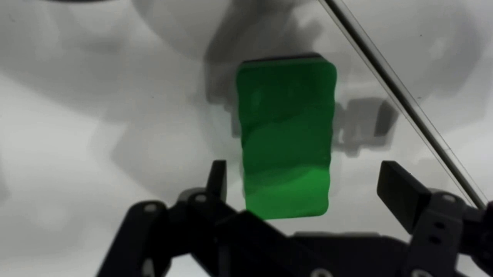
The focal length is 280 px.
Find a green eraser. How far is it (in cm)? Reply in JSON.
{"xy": [285, 85], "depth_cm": 14.7}
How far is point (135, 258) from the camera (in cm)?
8.3
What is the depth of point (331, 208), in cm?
21.3
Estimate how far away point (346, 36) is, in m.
0.16
